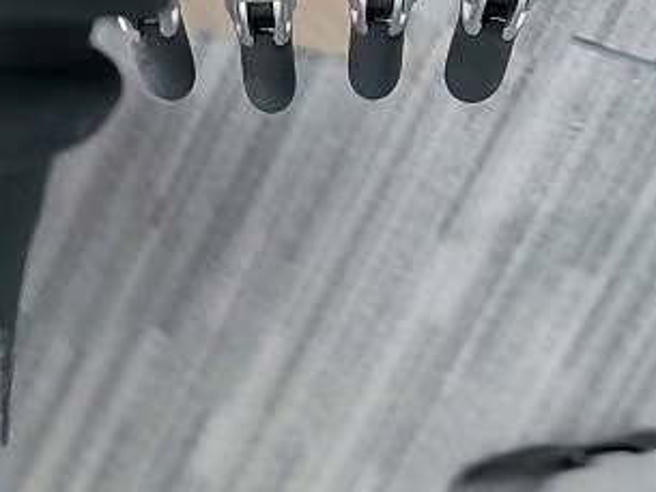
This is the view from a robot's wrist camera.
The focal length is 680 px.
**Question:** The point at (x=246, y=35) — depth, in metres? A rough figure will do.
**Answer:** 0.15 metres

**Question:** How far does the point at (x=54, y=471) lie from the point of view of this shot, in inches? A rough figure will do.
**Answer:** 29 inches

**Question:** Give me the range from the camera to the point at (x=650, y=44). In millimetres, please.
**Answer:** 618 millimetres

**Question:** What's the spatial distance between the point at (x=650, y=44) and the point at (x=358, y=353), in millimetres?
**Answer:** 365 millimetres

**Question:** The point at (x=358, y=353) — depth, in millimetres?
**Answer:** 653 millimetres

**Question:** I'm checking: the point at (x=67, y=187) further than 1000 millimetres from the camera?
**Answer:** no

